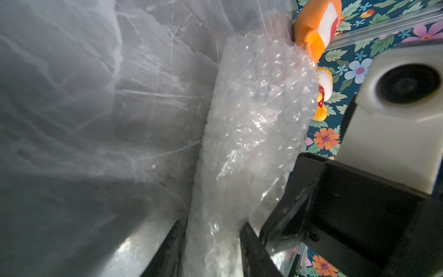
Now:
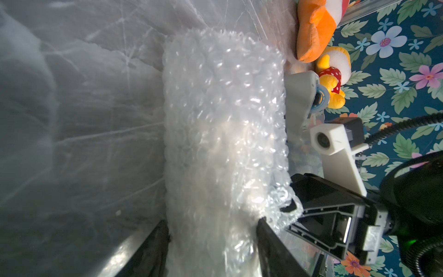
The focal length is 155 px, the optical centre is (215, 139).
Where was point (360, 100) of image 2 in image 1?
[337, 118]
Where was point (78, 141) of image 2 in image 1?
[132, 94]
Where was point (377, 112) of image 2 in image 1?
hidden
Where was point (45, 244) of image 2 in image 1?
[99, 177]
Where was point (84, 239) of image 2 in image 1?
[127, 182]
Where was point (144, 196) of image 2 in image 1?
[173, 157]
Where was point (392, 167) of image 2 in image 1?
hidden
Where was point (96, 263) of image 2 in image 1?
[133, 207]
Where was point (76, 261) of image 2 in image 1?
[119, 200]
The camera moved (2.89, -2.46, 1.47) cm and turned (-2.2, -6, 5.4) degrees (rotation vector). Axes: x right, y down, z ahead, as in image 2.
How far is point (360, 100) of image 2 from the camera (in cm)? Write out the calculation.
Same point in image 1: (337, 118)
Lens distortion: small
With the camera's turn undone = (337, 118) rotated by (2.2, 6, -5.4) degrees = (364, 96)
Parallax in x = 364 - 360 = 4 px, too small to triangulate
Estimated depth ≈ 55.8 cm
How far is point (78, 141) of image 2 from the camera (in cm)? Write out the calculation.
Same point in image 1: (132, 94)
Lens distortion: small
With the camera's turn undone = (132, 94) rotated by (2.2, 6, -5.4) degrees = (147, 97)
Parallax in x = 147 - 78 = 69 px
Pixels from centre = 147 - 215 = -68 px
Depth = (focal length · move right - pixels from centre · move ahead) / parallax = (155 · 2.89 - (-68) · 1.47) / 69 = (447.95 - (-99.96)) / 69 = 547.91 / 69 = 7.9 cm
